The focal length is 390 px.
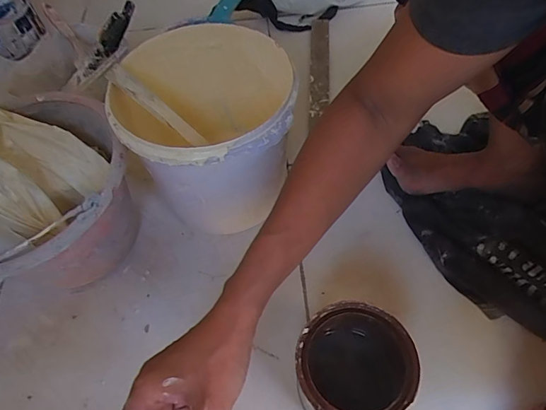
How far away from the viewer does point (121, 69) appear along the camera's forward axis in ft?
1.450

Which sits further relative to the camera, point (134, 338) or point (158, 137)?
point (158, 137)

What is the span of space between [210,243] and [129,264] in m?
0.111

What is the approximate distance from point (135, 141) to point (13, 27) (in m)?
0.546

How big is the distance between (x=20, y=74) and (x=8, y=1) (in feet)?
0.501

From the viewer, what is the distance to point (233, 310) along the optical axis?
280 millimetres

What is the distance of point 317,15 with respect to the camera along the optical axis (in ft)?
2.664

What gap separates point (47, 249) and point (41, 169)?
17.2 cm

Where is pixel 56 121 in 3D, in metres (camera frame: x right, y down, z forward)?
(-0.286, -0.110, 0.521)

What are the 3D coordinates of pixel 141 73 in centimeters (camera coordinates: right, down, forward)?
(-16.3, -16.3, 48.9)

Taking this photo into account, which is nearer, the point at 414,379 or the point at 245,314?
the point at 245,314

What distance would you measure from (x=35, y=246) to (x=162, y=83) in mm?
257

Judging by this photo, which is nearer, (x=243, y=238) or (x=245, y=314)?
(x=245, y=314)

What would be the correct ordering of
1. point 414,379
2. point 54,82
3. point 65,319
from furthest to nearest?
point 54,82 → point 65,319 → point 414,379

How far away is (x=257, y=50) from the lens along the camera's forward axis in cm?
52.0

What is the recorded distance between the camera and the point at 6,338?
491 mm

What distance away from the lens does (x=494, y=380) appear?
0.432 metres

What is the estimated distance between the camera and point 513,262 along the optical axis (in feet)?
1.567

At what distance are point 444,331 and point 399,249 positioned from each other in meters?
0.113

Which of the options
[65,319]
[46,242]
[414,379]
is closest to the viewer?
[414,379]

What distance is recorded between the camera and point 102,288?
51.8cm

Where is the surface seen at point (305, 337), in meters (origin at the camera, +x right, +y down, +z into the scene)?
(0.029, 0.120, 0.356)

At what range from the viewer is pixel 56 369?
1.533 ft
